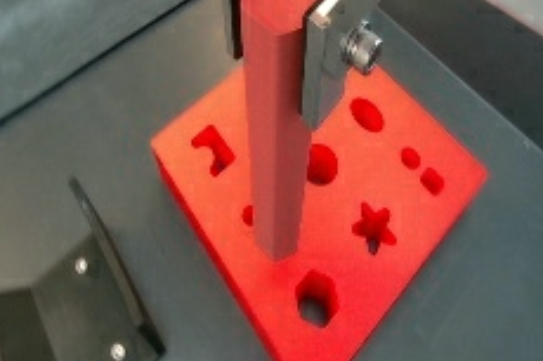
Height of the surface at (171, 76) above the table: 0 millimetres.
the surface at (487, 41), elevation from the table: 51 millimetres.
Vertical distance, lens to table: 340 millimetres.
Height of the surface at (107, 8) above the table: 29 millimetres.
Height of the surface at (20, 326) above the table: 22 millimetres.
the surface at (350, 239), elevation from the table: 49 millimetres.
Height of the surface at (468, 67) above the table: 17 millimetres.
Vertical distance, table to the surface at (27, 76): 19 millimetres.
